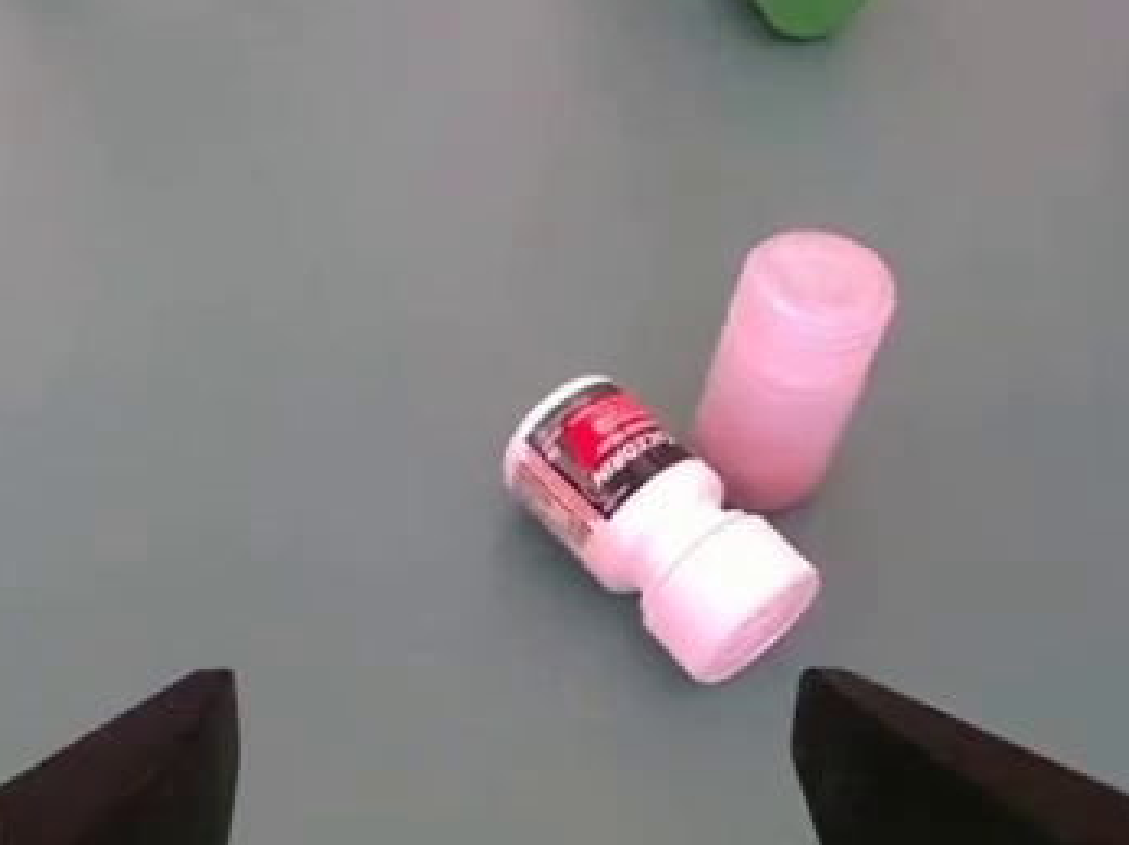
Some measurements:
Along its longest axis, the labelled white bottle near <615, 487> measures 70mm.
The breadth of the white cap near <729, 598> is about 32mm.
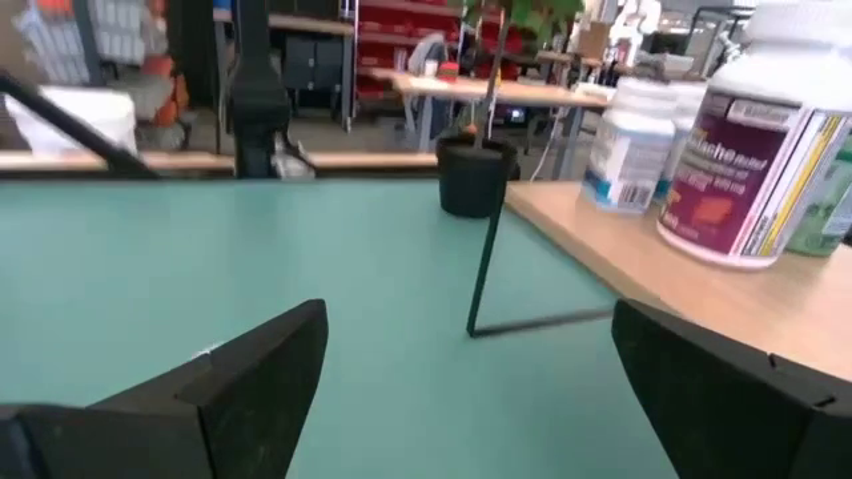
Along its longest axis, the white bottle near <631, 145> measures 82mm.
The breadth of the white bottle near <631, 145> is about 45mm.
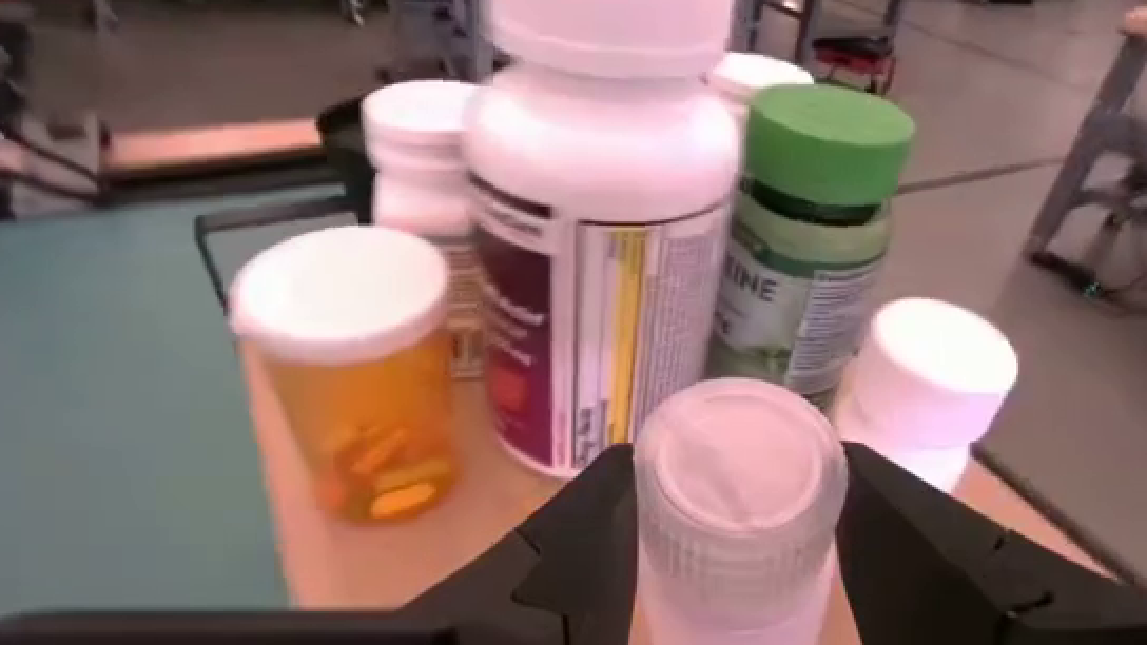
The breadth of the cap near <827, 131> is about 40mm.
